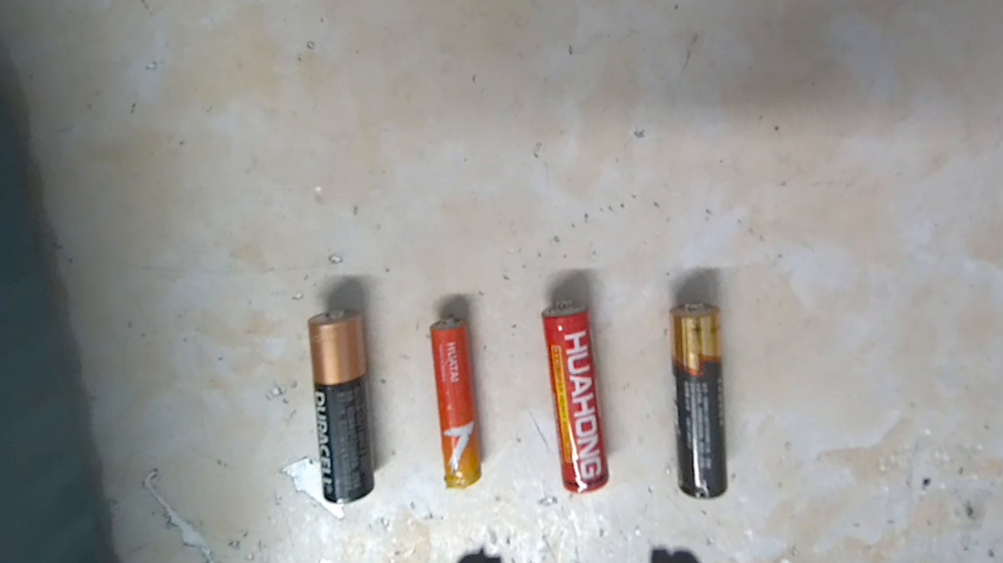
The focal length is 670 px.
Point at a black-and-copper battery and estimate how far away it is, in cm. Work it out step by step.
Position in the image: (337, 332)
Endpoints: (335, 310), (349, 501)
Size in the image = sqrt((349 - 335)^2 + (501 - 310)^2) = 192 px
True size: about 4.9 cm
Depth = focal length * true size / size in the image = 670 * 4.9 / 192 = 17.1 cm
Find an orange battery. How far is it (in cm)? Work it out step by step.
Position in the image: (450, 332)
Endpoints: (448, 317), (464, 487)
Size in the image = sqrt((464 - 448)^2 + (487 - 317)^2) = 171 px
True size: about 4.5 cm
Depth = focal length * true size / size in the image = 670 * 4.5 / 171 = 17.6 cm
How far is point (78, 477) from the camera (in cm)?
19.3
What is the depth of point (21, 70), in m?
0.185
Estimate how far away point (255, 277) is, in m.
0.191
